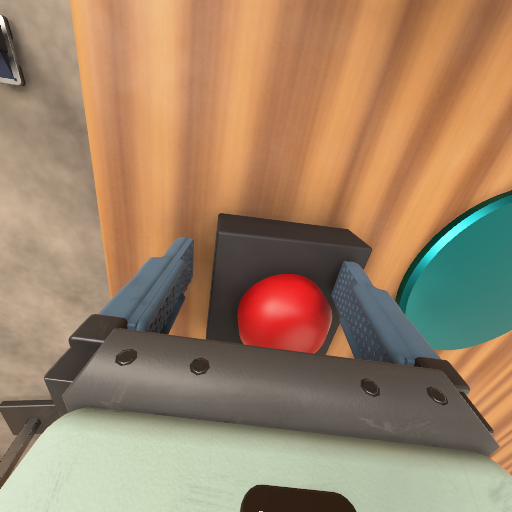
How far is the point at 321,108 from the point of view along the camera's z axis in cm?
13.9

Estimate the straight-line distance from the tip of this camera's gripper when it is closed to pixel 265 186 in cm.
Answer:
5.5

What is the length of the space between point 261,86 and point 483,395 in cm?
49.4

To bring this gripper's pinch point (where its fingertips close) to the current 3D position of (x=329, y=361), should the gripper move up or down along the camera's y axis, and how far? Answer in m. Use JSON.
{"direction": "down", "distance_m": 0.021}

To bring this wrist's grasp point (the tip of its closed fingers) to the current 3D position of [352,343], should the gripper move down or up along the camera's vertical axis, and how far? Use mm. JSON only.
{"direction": "down", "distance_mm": 36}

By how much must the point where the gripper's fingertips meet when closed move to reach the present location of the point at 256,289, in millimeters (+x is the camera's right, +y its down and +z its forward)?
(-6, 13, -7)

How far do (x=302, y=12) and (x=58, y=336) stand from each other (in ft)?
5.097

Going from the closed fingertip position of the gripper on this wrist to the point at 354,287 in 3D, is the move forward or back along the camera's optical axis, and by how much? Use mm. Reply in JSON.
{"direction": "back", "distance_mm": 29}

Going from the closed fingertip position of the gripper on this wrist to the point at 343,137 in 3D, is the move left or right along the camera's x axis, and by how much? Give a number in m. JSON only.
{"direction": "right", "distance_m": 0.049}

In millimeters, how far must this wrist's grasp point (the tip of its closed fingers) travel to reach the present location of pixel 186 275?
50

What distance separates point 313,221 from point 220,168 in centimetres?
7.6

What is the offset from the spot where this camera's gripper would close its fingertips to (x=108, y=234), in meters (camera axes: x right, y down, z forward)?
(-0.108, -0.023, 0.006)

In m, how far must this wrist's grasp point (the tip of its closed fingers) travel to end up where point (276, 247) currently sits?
0.020

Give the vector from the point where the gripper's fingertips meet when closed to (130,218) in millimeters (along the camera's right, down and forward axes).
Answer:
(-90, -33, 2)

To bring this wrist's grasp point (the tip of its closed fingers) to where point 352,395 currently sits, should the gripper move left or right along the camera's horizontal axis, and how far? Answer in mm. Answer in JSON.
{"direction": "right", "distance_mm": 17}

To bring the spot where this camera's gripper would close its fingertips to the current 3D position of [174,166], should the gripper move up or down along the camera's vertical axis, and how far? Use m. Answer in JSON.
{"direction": "up", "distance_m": 0.063}

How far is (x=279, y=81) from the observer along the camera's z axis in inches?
5.13

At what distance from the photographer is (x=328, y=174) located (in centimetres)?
15.8

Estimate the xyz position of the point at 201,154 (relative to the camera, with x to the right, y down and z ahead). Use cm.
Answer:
(-3.3, -6.2, 14.2)

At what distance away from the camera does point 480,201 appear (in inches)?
7.25
